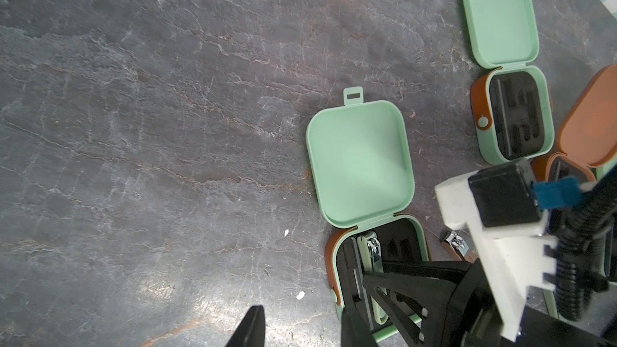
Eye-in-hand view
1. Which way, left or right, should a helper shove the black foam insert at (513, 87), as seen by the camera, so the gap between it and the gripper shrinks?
left
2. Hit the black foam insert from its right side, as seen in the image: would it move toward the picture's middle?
yes
